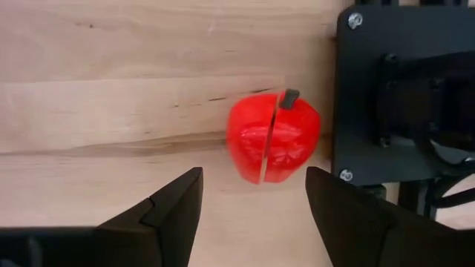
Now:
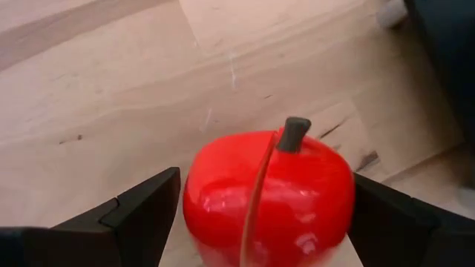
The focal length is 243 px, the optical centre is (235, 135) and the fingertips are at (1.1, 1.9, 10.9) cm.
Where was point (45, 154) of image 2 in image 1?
[63, 28]
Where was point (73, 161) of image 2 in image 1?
[83, 42]
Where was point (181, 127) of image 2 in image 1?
[165, 48]
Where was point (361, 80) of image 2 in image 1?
[296, 66]
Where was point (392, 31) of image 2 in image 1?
[332, 41]
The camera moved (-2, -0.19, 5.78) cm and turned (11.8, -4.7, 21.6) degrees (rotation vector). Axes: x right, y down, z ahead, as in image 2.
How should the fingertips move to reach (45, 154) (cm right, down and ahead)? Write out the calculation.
Same point in image 1: (63, 28)
Lens distortion: small
Without the rotation = (63, 28) rotated by (-11.8, 4.7, -21.6) degrees = (81, 146)
Parallax in x = 81 − 45 = 36 px
Pixels from centre = 81 − 235 = -154 px
Depth = (focal length × move right − pixels from centre × move ahead) ÷ parallax = (243 × (-2) − (-154) × 5.78) ÷ 36 = (-486 − (-890.12)) ÷ 36 = 404.12 ÷ 36 = 11.2 cm
Right of the camera = (x − centre x) × depth ÷ focal length = (45 − 235) × 11.2 ÷ 243 = -8.8 cm
Down from the camera = (y − centre y) × depth ÷ focal length = (154 − 135) × 11.2 ÷ 243 = 0.9 cm
Offset = (right, down, depth) − fingertips = (-8.8, 0.9, 11.2) − (1.1, 1.9, 10.9) = (-9.9, -1.0, 0.3) cm
Would closing now pinch that exact spot? no
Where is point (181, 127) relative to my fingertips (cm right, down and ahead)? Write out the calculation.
Same point in image 1: (165, 48)
Lens distortion: small
Without the rotation = (165, 48) rotated by (-11.8, 4.7, -21.6) degrees = (172, 127)
Parallax in x = 172 − 181 = -9 px, too small to triangulate
Depth by eye ≈ 11.7 cm
Right of the camera = (x − centre x) × depth ÷ focal length = (181 − 235) × 11.7 ÷ 243 = -2.6 cm
Down from the camera = (y − centre y) × depth ÷ focal length = (127 − 135) × 11.7 ÷ 243 = -0.4 cm
Offset = (right, down, depth) − fingertips = (-2.6, -0.4, 11.7) − (1.1, 1.9, 10.9) = (-3.7, -2.3, 0.8) cm
Would closing now pinch that exact spot? maybe
